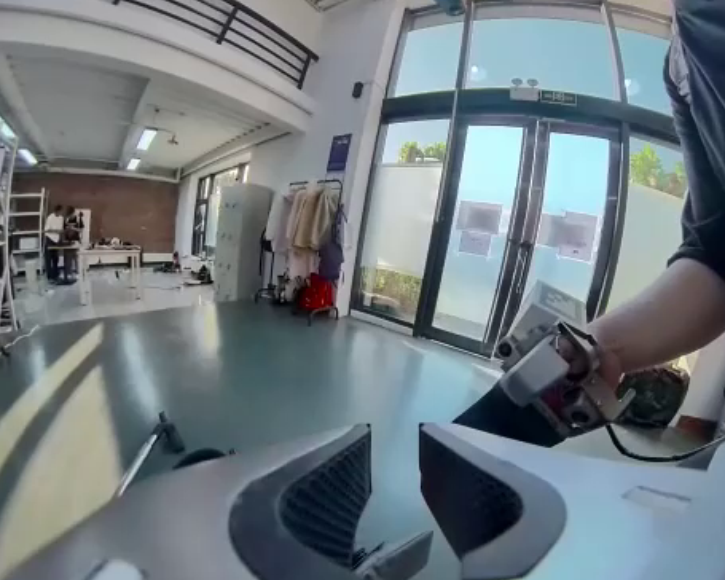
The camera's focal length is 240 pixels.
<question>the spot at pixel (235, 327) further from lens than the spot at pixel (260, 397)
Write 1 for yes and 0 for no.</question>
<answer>1</answer>
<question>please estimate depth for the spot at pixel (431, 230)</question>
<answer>I'd estimate 2.41 metres.</answer>
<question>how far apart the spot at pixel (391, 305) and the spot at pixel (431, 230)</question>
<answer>That's roughly 0.95 metres.</answer>
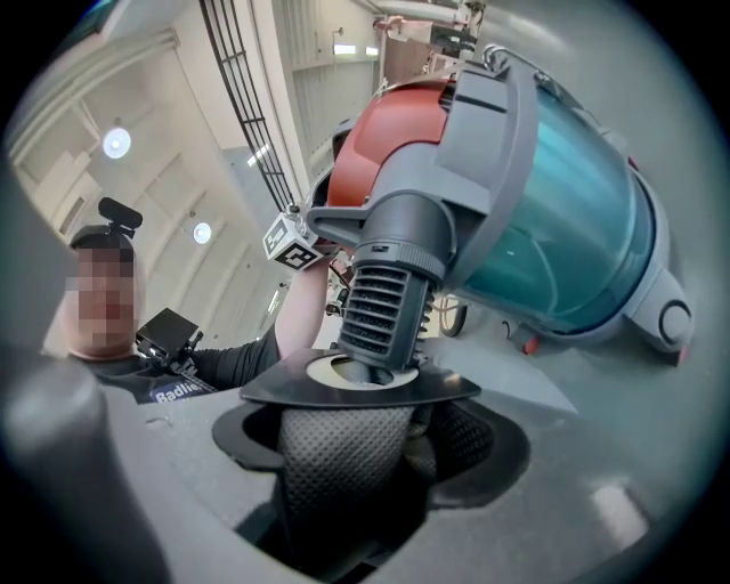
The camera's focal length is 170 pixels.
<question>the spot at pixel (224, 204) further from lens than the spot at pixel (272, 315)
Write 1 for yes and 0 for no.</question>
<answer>0</answer>
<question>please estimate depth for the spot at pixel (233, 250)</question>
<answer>I'd estimate 5.46 metres.</answer>
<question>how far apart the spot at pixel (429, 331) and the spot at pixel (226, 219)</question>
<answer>That's roughly 7.15 metres.</answer>
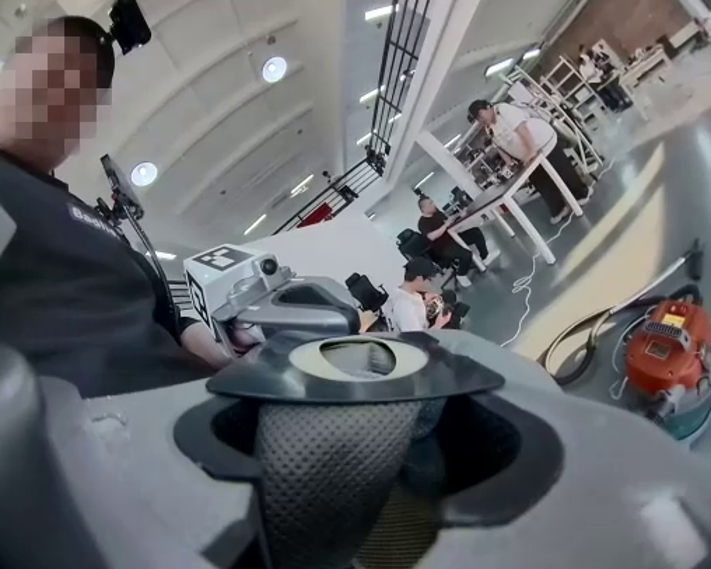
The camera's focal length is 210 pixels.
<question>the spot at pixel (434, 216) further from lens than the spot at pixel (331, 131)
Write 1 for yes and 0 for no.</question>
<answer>0</answer>
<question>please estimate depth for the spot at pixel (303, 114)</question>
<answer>I'd estimate 5.31 metres.</answer>
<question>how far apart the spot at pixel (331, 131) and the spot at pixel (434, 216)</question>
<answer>That's roughly 5.65 metres.</answer>
